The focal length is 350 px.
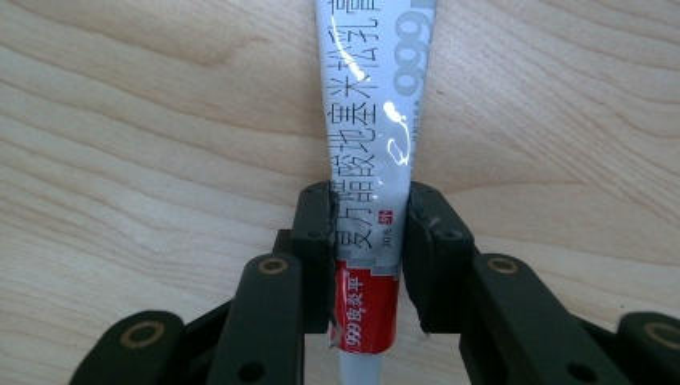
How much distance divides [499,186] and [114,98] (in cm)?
11.8

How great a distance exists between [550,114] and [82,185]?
0.14m

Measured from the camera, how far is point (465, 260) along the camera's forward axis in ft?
0.24

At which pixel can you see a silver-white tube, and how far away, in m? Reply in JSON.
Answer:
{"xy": [374, 97], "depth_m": 0.079}

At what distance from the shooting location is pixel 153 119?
0.330 feet

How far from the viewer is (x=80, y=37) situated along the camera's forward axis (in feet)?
0.31

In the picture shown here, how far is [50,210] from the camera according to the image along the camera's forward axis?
107mm

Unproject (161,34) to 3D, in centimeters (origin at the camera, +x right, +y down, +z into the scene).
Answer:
(-4.8, -4.3, 9.4)

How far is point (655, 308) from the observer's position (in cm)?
12.8

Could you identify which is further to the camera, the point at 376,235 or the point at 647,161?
the point at 647,161

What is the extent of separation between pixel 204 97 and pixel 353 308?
0.07m

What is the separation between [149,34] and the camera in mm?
94

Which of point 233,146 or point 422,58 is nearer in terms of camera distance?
point 422,58

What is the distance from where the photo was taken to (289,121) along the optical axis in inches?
4.03

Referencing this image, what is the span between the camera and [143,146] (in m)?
0.10

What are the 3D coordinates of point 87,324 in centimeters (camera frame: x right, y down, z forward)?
(-8.7, 4.6, 12.0)

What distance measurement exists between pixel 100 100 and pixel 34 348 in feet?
0.31
